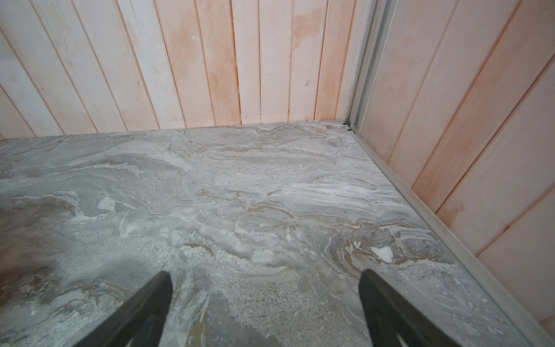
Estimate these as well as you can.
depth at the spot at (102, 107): 44.1 centimeters
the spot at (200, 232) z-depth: 23.5 centimeters
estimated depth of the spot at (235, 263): 20.5 centimeters
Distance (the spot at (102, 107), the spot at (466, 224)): 69.7 centimeters
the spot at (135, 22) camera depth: 36.6 centimeters
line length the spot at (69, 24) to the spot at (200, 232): 44.9 centimeters
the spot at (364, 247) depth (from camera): 21.5 centimeters
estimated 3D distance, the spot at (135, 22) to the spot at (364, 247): 51.5 centimeters
